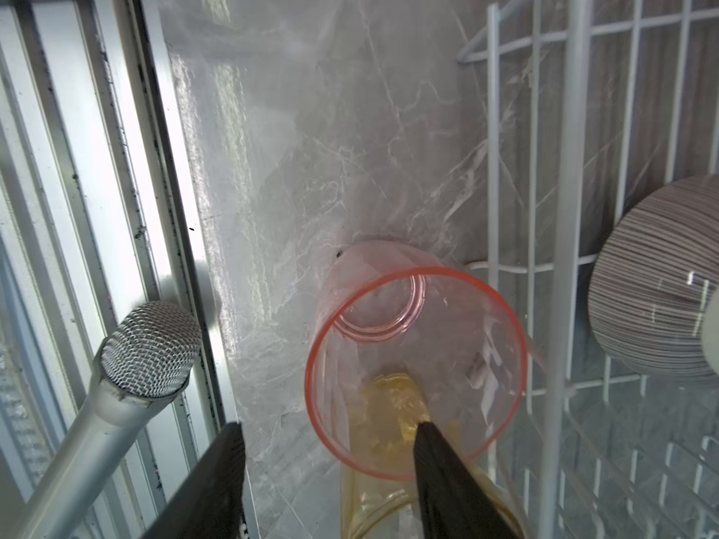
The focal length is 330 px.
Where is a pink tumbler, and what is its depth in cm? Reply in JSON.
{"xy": [417, 348], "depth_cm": 22.2}
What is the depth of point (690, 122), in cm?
19.7
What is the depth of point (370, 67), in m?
0.179
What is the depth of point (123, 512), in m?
0.236
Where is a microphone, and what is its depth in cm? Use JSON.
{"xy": [144, 361], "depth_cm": 16.4}
